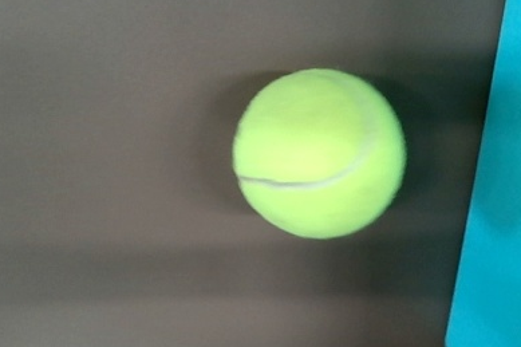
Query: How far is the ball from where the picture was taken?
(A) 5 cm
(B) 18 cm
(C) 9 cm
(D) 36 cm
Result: B
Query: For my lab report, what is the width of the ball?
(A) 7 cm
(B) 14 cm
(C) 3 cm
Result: A
